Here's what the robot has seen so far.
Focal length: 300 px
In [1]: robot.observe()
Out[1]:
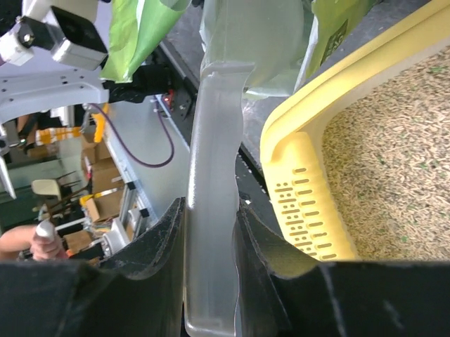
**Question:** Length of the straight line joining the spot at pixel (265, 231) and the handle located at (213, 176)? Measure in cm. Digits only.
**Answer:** 3.9

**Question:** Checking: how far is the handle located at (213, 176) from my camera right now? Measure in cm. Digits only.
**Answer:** 13.0

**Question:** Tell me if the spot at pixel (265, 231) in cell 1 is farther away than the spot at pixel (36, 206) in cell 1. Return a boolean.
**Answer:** false

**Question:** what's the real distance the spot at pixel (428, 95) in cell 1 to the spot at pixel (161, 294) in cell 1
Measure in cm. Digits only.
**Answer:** 30.2

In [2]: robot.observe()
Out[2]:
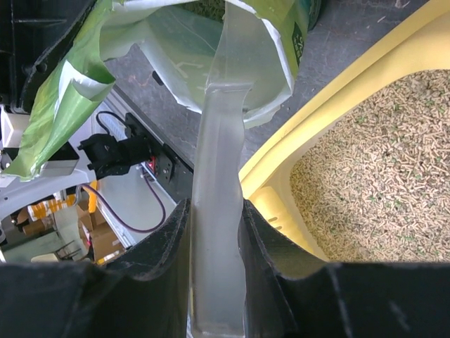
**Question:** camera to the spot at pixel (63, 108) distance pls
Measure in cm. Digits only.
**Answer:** 16.6

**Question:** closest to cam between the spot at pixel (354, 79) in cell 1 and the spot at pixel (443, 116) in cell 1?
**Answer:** spot at pixel (354, 79) in cell 1

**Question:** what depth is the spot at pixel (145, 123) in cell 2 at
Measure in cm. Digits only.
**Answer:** 69.2

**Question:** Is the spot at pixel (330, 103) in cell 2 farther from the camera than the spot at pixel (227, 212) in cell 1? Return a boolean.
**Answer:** true

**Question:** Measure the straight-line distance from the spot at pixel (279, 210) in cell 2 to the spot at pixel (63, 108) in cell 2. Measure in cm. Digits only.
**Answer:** 26.0

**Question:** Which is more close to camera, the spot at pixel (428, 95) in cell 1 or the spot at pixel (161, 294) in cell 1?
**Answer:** spot at pixel (161, 294) in cell 1

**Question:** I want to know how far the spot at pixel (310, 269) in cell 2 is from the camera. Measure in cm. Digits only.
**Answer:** 6.9

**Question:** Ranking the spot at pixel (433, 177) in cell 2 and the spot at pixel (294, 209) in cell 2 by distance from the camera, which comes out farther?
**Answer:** spot at pixel (294, 209) in cell 2

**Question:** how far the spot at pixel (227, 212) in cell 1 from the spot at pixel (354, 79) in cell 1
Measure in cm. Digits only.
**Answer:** 13.2

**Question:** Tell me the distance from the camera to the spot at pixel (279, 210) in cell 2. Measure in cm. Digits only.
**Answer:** 35.9

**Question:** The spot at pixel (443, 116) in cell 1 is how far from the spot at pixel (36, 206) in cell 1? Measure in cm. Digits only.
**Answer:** 584.5

